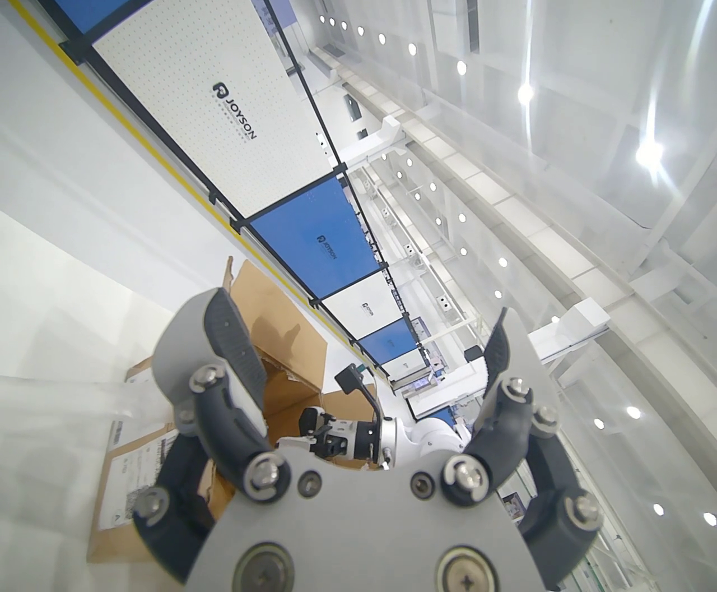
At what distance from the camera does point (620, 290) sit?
4.543 m

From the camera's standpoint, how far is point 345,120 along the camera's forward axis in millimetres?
7950

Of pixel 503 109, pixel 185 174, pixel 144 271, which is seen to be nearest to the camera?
pixel 144 271

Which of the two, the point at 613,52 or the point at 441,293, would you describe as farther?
the point at 441,293

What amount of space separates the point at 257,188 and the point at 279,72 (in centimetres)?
85.9

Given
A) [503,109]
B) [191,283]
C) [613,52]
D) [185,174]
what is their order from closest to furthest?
[191,283] < [185,174] < [613,52] < [503,109]

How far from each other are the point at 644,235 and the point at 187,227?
624.6cm

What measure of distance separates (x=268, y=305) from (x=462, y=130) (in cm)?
769.0

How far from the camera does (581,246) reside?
16.537 feet

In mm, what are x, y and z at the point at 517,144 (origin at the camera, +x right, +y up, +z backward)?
(3152, 3157, -5416)

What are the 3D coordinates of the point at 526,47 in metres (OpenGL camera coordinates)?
(2.696, 4.201, -4.160)

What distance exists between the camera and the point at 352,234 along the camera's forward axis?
296.9 centimetres

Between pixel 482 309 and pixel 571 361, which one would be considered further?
pixel 482 309

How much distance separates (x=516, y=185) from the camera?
5961mm

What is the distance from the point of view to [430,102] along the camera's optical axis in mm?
6918

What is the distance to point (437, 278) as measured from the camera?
816.1 centimetres

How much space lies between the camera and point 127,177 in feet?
4.579

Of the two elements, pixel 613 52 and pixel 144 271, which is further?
pixel 613 52

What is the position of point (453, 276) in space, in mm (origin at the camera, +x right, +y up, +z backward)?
(2669, 607, -8166)

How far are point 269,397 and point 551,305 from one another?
6.877 meters

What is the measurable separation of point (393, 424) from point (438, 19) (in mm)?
7690

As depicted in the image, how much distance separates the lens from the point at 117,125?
57.97 inches

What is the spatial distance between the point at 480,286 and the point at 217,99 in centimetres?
776.8
